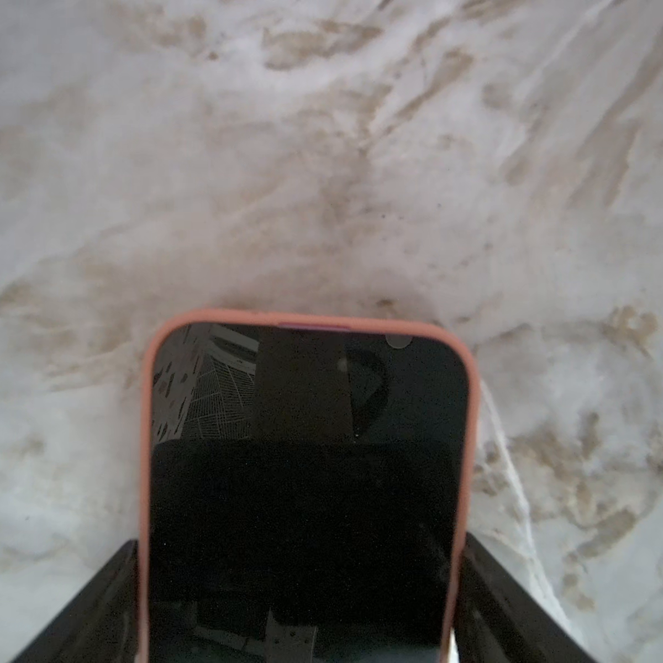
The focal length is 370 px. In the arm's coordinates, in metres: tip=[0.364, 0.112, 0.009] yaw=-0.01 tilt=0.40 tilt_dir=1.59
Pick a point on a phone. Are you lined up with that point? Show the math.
Phone: pixel (308, 438)
Going straight down, the gripper lands at: (288, 565)
Error right in the picture ≈ 0.005 m
Error up in the picture ≈ 0.033 m
Picture right, in the arm's axes = (cos(yaw), sin(yaw)) = (cos(-0.01), sin(-0.01)) = (1.000, -0.010)
Picture up, in the arm's axes = (-sin(yaw), cos(yaw)) = (0.010, 1.000)
Move = error right × picture right + error up × picture up = 0.005 × (1.000, -0.010) + 0.033 × (0.010, 1.000) = (0.005, 0.033) m
New position = tip + move = (0.364, 0.112) + (0.005, 0.033) = (0.369, 0.145) m
Length of the move = √(0.005² + 0.033²) = 0.033 m
Lined up (within 0.02 m)? 0.033 ≥ 0.02, so no
